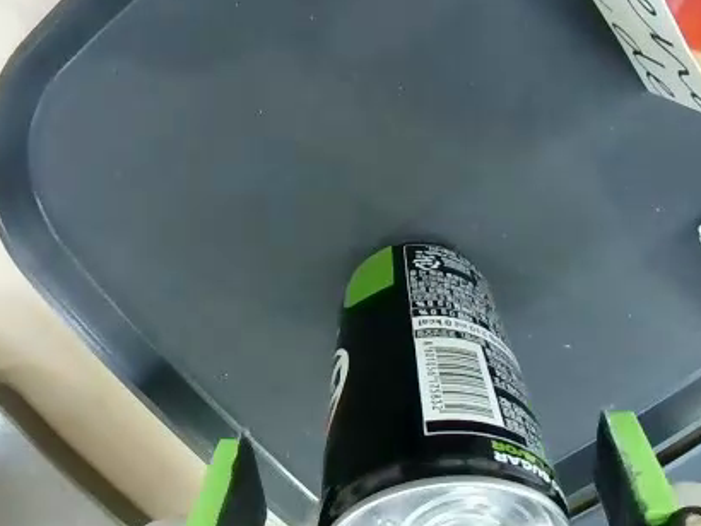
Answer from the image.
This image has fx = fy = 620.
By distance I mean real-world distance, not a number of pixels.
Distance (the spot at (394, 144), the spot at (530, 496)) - 0.12 metres
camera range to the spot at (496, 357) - 0.14 metres
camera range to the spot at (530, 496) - 0.11 metres
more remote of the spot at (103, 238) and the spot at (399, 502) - the spot at (103, 238)
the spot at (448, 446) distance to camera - 0.11 metres
